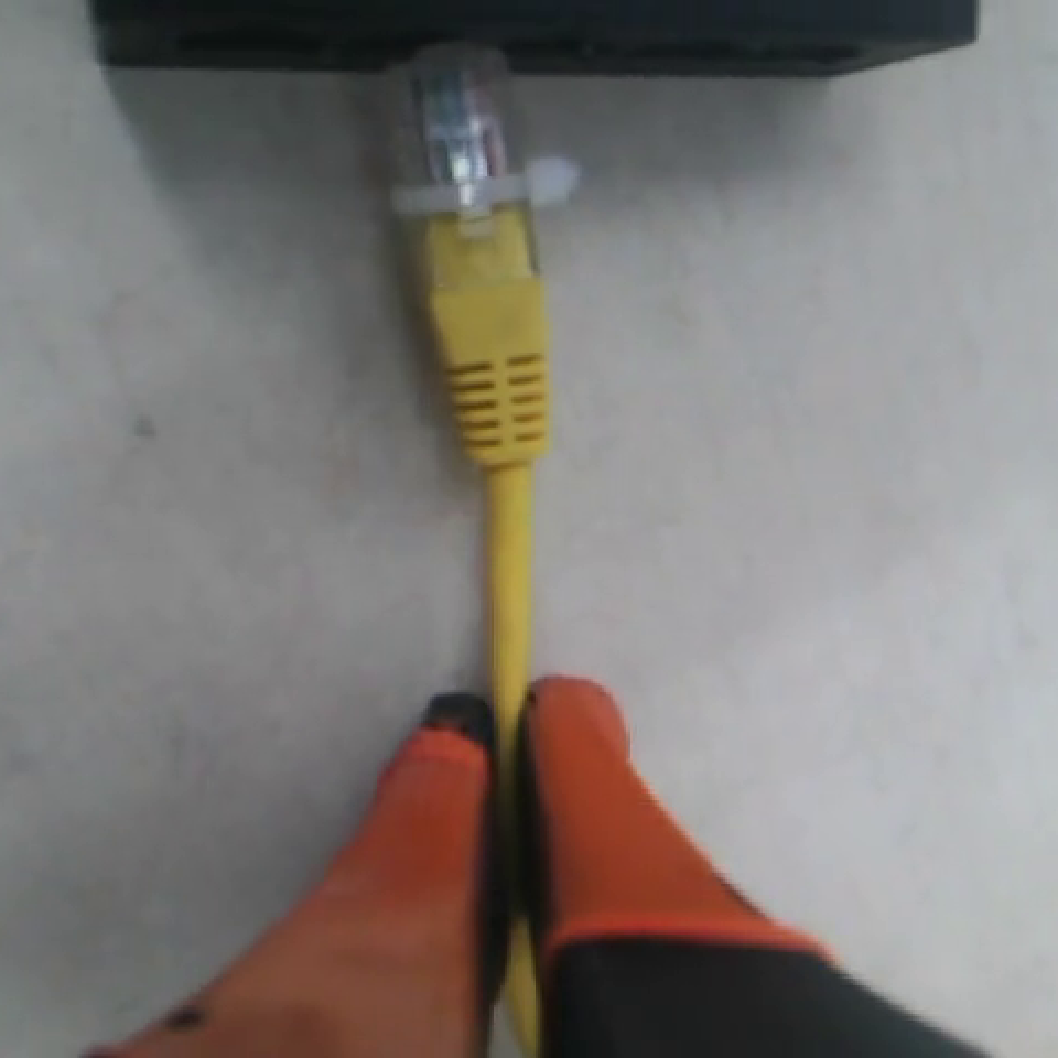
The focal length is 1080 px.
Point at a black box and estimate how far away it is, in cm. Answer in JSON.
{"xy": [737, 38], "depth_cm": 10.2}
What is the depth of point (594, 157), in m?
0.126
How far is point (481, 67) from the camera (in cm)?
10.0
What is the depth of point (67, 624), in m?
0.116
